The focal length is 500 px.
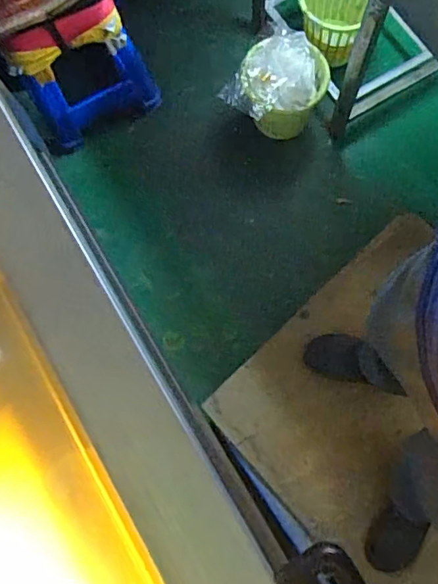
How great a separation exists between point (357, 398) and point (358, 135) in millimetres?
842

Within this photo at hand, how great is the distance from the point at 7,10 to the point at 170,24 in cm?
76.6

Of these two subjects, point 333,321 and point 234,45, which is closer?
point 333,321

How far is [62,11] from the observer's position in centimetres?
117.9

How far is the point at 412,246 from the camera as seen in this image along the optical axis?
1342mm

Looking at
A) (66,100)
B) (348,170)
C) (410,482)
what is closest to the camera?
(410,482)

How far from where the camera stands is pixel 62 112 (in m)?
1.45

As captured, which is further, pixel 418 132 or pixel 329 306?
pixel 418 132

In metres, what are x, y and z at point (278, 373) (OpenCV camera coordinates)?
(0.158, 0.207, 1.310)

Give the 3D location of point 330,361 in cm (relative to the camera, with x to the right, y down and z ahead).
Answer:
(29.7, 18.1, 131.9)

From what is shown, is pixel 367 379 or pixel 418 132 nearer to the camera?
pixel 367 379

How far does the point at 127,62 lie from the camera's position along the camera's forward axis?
1.42m

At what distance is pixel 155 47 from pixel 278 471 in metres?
1.51

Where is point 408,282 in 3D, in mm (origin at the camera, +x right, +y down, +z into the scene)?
(234, -12, 599)

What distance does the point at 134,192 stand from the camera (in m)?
1.59

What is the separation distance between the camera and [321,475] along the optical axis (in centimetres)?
125.3

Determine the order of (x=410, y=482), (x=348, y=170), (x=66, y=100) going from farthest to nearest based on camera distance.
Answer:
(x=348, y=170) > (x=66, y=100) > (x=410, y=482)

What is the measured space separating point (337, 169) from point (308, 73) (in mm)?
341

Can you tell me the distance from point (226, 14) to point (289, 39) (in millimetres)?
430

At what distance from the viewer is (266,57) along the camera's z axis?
4.508 ft

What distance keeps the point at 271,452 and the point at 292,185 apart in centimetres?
84.2

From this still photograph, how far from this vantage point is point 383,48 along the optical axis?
1.54 meters

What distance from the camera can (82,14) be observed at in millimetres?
1213
